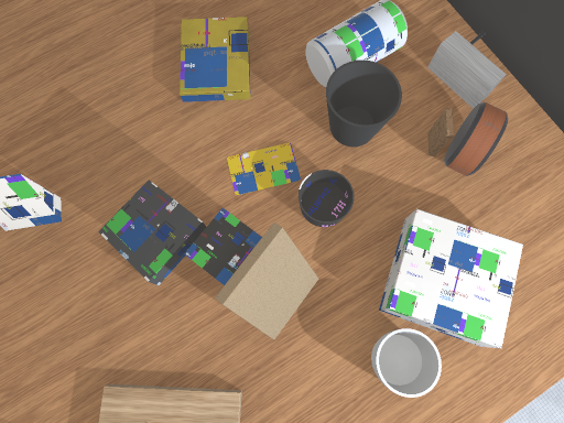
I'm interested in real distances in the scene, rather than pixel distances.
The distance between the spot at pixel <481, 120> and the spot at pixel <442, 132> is 0.047 meters.
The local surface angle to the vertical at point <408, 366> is 90 deg.
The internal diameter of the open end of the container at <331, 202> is 0.063 meters.
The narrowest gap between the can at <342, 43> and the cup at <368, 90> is 0.013 meters.
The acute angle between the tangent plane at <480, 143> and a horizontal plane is 35 deg.
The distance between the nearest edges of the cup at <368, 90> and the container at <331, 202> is 0.047 meters.
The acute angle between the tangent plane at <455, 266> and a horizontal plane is 0 deg.
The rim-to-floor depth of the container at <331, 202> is 0.030 meters.
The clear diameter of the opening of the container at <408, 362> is 0.062 meters.
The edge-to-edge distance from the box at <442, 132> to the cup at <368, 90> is 0.058 meters.
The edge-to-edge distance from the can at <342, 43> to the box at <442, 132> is 0.112 meters.
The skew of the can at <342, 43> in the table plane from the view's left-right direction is 33 deg.
